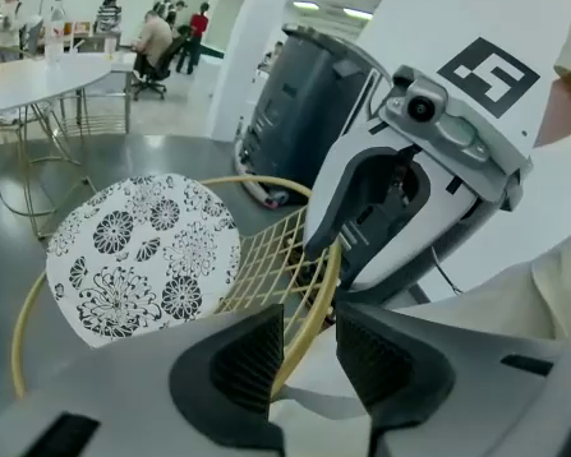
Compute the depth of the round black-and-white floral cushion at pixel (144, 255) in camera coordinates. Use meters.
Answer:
Somewhere near 0.374 meters.
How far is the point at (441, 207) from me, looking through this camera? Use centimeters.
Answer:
Around 9.3 centimeters.
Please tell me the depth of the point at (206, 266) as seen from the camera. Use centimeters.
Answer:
It's about 41.5 centimeters away.
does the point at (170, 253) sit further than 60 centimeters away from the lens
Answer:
no
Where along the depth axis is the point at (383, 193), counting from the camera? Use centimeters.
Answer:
14.9 centimeters or so.
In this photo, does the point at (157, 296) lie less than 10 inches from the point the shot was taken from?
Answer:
no
